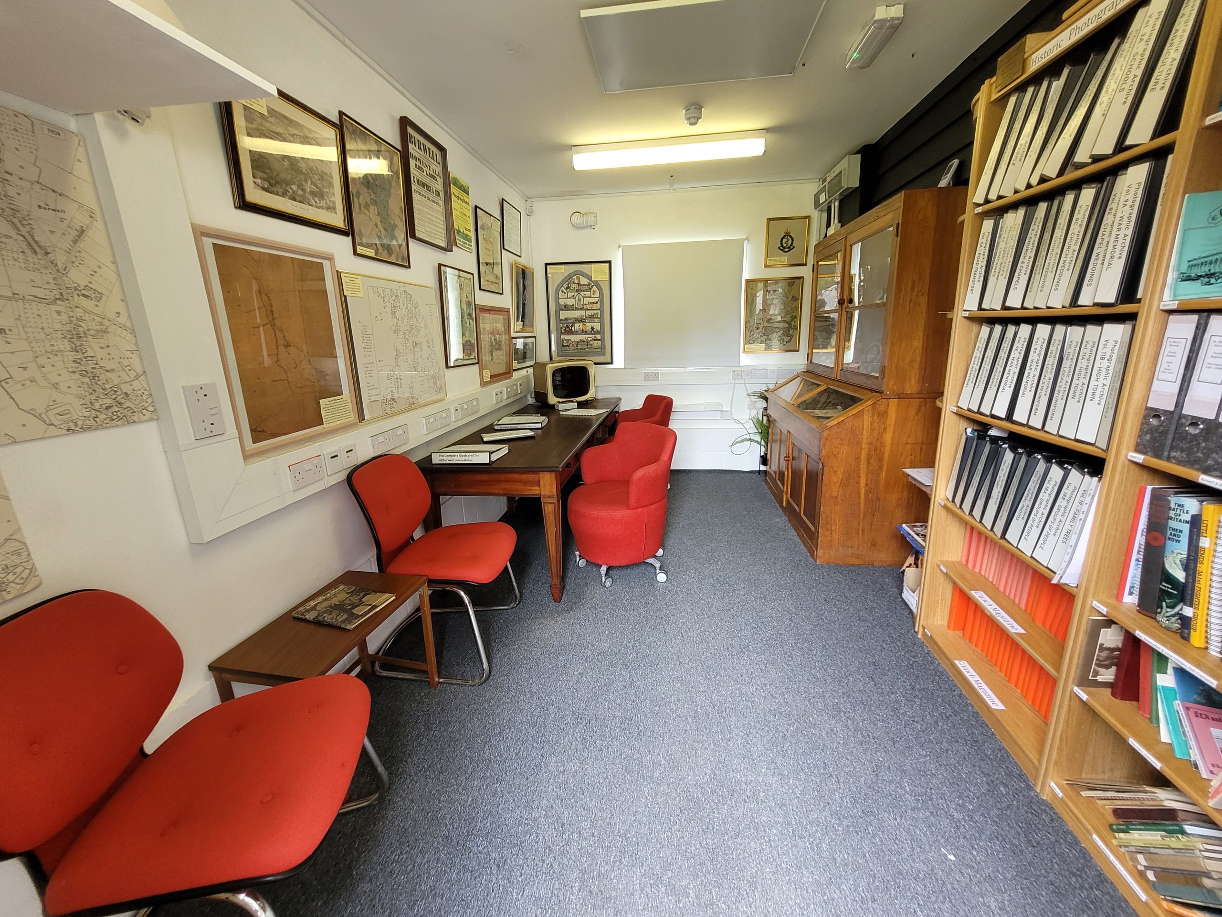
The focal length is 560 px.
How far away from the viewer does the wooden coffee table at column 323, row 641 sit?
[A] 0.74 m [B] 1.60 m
B
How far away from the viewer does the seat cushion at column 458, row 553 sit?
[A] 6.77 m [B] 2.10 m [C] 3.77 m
B
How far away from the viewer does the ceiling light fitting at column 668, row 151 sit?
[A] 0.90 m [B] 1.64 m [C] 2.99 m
C
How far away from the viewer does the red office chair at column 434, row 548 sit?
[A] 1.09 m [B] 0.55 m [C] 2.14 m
C
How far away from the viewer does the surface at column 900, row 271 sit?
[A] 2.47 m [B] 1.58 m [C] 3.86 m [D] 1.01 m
A
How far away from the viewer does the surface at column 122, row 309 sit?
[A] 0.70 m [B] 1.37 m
B
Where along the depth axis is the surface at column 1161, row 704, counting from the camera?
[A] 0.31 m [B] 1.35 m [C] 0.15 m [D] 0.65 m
B
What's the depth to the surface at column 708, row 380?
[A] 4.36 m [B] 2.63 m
A
